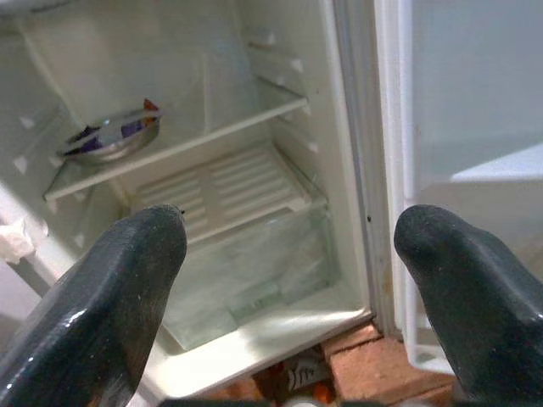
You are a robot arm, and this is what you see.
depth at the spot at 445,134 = 32 cm
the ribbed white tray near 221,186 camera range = 61 cm
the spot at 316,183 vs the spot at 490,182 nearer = the spot at 490,182
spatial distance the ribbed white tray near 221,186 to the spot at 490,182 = 42 cm
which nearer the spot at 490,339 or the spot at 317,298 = the spot at 490,339
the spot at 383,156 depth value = 32 cm
